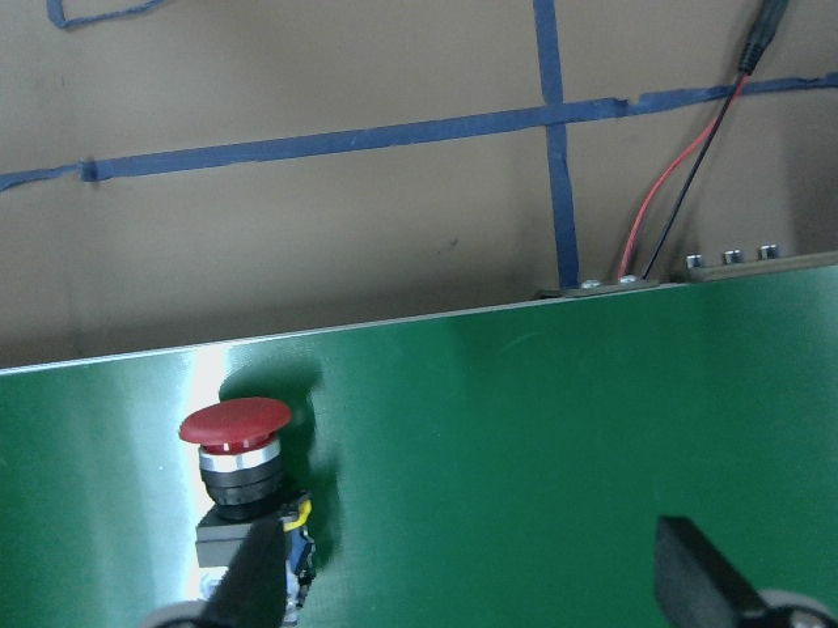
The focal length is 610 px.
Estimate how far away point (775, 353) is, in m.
0.232
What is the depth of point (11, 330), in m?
0.317
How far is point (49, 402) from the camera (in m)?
0.246
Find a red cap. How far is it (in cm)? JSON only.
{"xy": [237, 425], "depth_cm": 22.2}
